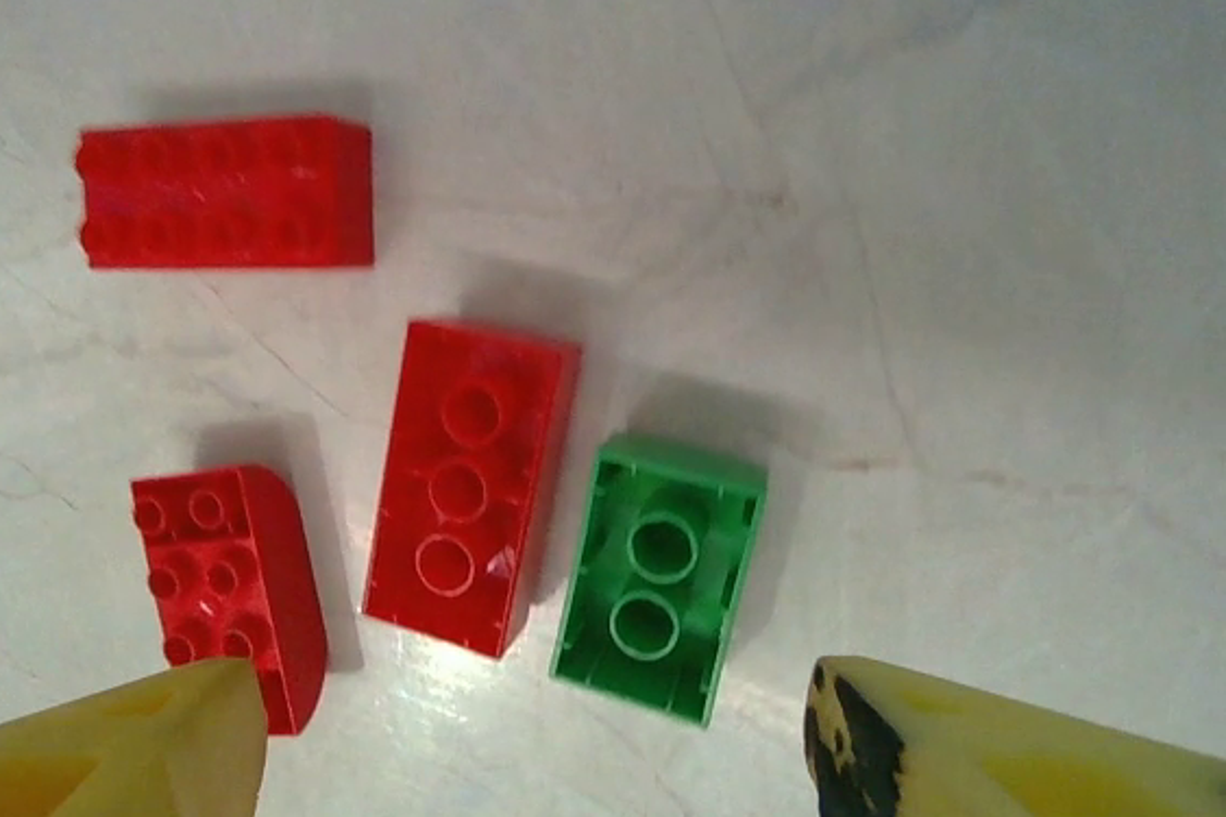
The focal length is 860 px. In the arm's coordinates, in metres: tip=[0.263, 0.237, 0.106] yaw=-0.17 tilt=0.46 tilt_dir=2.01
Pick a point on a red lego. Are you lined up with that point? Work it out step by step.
Red lego: pixel (482, 408)
Going straight down, the gripper lands at: (636, 534)
Gap right in the picture ~ -0.030 m
Gap up in the picture ~ 0.023 m
Picture right, in the arm's axes = (cos(yaw), sin(yaw)) = (cos(-0.17), sin(-0.17)) = (0.986, -0.169)
Picture up, in the arm's axes = (-sin(yaw), cos(yaw)) = (0.169, 0.986)
Move = gap right * picture right + gap up * picture up = -0.030 * (0.986, -0.169) + 0.023 * (0.169, 0.986) = (-0.026, 0.028) m
New position = tip + move = (0.263, 0.237) + (-0.026, 0.028) = (0.237, 0.265) m
Distance to move = sqrt((-0.026)**2 + 0.028**2) = 0.038 m
Lined up (within 0.02 m)? 0.038 >= 0.02, so no
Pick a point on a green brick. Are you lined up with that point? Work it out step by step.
Green brick: pixel (671, 523)
Going straight down, the gripper lands at: (636, 534)
Gap right in the picture ~ 0.007 m
Gap up in the picture ~ 0.001 m
Picture right, in the arm's axes = (cos(yaw), sin(yaw)) = (cos(-0.17), sin(-0.17)) = (0.986, -0.169)
Picture up, in the arm's axes = (-sin(yaw), cos(yaw)) = (0.169, 0.986)
Move = gap right * picture right + gap up * picture up = 0.007 * (0.986, -0.169) + 0.001 * (0.169, 0.986) = (0.007, 0.000) m
New position = tip + move = (0.263, 0.237) + (0.007, 0.000) = (0.270, 0.237) m
Distance to move = sqrt(0.007**2 + 0.000**2) = 0.007 m
Lined up (within 0.02 m)? 0.007 < 0.02, so yes
